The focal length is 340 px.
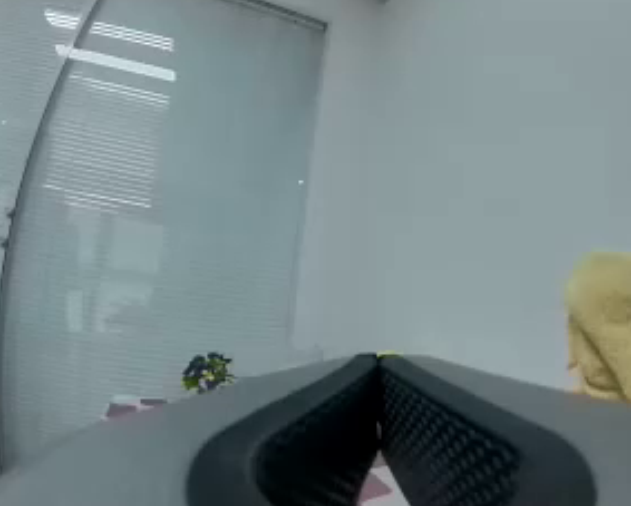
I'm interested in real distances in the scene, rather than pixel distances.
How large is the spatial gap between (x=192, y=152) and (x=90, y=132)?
0.407 meters

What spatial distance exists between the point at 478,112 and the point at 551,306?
576mm

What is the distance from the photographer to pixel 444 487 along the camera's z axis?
0.255 feet

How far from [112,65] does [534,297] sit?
5.414ft

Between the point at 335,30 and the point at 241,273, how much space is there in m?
1.277

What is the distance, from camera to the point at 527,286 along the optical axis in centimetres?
64.1

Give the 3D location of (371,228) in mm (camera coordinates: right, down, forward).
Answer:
(222, -97, 1339)

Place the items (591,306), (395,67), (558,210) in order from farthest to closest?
(395,67), (558,210), (591,306)

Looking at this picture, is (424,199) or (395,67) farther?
(395,67)

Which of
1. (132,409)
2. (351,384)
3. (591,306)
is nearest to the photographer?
(351,384)

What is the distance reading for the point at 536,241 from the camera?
2.059ft

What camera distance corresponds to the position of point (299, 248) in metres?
1.353

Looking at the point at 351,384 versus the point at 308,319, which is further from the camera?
the point at 308,319

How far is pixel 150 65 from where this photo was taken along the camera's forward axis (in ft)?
4.017

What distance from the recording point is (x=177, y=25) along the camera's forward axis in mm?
1262

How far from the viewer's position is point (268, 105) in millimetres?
1377

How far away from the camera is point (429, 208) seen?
998 mm

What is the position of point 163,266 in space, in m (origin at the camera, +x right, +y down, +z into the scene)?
(-0.549, 0.057, 1.214)

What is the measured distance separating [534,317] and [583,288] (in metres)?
0.570

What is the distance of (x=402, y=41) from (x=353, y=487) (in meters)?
1.641

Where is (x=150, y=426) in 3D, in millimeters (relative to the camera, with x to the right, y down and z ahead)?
(-38, 40, 73)

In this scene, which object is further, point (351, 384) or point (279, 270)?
point (279, 270)

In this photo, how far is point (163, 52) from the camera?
4.081 ft
